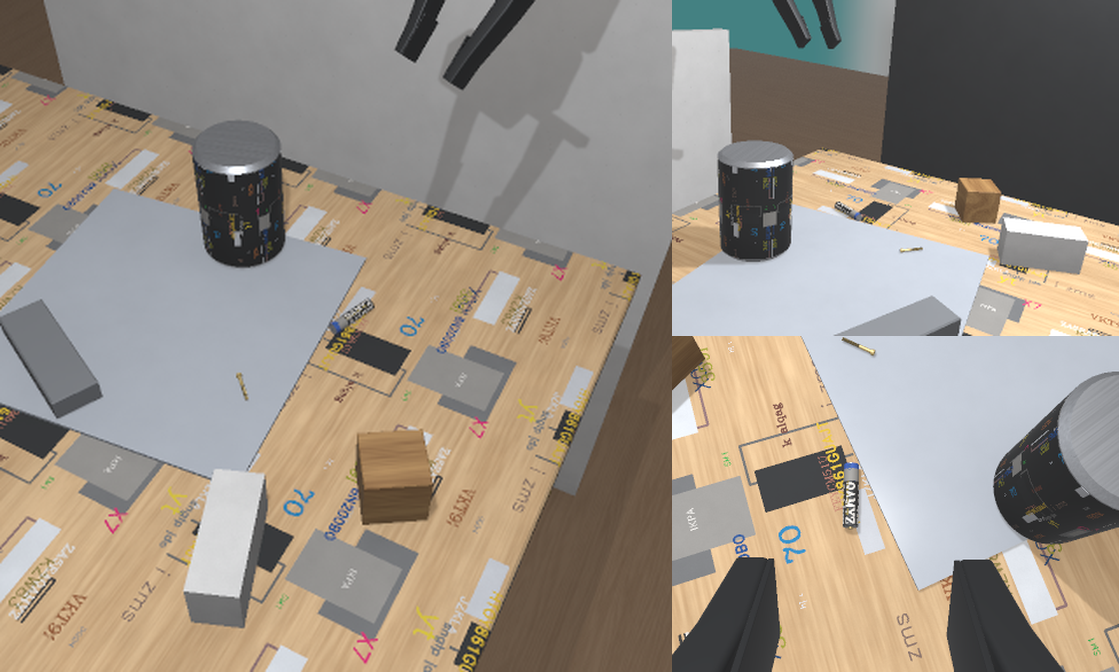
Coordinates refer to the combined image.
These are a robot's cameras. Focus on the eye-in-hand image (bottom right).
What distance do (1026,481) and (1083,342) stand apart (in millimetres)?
164

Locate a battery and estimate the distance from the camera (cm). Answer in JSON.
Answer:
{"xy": [851, 496], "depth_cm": 31.0}

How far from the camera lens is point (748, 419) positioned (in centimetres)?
32.5

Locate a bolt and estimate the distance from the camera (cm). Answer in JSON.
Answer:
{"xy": [857, 346], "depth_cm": 34.0}

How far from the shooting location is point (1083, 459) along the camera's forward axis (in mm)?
221

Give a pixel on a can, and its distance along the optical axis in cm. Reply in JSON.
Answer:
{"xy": [1103, 460], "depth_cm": 22.2}

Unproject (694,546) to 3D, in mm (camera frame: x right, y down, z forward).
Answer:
(-134, 28, 302)

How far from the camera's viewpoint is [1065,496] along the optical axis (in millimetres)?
240

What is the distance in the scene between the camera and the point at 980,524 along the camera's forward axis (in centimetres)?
32.4

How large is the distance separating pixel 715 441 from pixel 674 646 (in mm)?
136

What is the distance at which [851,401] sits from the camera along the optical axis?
1.094 feet

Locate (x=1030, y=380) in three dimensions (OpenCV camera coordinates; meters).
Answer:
(0.102, -0.093, 0.352)

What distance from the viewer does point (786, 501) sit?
31.5 cm

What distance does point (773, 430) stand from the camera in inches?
12.80

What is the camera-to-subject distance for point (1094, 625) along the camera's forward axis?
320 mm
